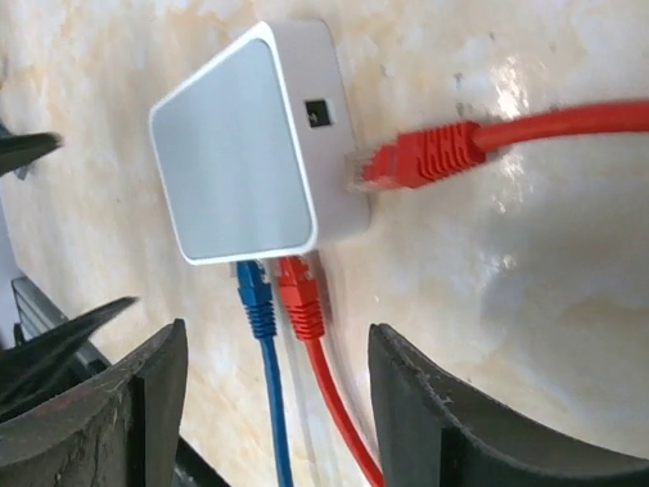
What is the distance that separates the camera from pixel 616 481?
4.4cm

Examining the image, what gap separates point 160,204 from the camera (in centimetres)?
30.9

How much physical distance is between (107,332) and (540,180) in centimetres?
41.6

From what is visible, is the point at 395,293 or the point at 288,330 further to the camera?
the point at 288,330

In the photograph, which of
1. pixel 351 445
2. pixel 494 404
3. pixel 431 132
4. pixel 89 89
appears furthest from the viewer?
pixel 89 89

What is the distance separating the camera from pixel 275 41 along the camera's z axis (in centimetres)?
16.1

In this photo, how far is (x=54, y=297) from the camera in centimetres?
60.1

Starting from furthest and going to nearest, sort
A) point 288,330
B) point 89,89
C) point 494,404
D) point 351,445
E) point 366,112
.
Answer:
1. point 89,89
2. point 288,330
3. point 351,445
4. point 366,112
5. point 494,404

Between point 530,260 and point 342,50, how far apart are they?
0.276ft

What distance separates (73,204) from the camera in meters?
0.449

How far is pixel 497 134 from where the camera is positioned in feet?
0.441

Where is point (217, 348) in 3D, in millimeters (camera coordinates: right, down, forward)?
(-57, 56, 293)

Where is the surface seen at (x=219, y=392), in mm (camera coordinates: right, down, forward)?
(-59, 84, 307)

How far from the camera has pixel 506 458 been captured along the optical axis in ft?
0.213

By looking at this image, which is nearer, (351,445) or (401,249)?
(401,249)

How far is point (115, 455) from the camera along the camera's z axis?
83 mm

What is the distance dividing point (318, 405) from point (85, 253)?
30.8 centimetres

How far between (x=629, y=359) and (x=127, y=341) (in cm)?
37.0

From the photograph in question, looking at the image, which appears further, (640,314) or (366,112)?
(366,112)

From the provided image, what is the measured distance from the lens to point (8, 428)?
2.94 inches

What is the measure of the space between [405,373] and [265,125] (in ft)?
0.315

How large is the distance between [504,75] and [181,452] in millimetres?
351

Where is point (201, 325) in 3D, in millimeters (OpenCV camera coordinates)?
(-69, 46, 304)
